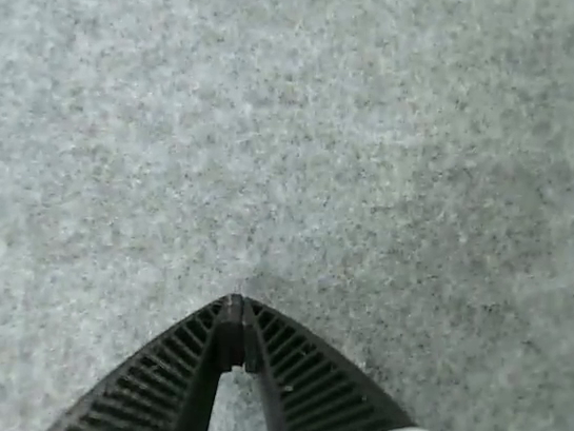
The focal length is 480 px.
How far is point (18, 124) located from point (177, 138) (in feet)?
0.16

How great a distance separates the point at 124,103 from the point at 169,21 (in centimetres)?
2.8

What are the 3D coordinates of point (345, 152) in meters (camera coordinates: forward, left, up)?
(0.135, -0.016, 0.018)

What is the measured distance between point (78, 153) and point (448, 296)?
0.11 meters

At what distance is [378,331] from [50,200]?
10.0 centimetres

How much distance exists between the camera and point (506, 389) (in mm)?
127

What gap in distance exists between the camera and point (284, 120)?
0.14 metres

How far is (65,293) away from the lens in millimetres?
133

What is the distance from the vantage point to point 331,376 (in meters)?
0.09

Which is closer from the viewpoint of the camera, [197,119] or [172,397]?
[172,397]

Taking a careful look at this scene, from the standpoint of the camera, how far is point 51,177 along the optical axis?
13.7cm

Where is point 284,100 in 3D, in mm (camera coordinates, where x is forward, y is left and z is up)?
(137, 1, 33)

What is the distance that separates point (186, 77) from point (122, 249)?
53mm

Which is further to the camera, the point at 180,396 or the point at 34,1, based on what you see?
the point at 34,1

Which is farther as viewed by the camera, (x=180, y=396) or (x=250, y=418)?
(x=250, y=418)

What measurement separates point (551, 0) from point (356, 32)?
54 millimetres

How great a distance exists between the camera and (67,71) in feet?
0.46

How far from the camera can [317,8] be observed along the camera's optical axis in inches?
5.52

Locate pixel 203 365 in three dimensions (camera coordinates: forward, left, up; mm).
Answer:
(98, 17, -31)

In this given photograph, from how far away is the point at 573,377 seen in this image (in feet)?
0.42

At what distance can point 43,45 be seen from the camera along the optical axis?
0.14 m
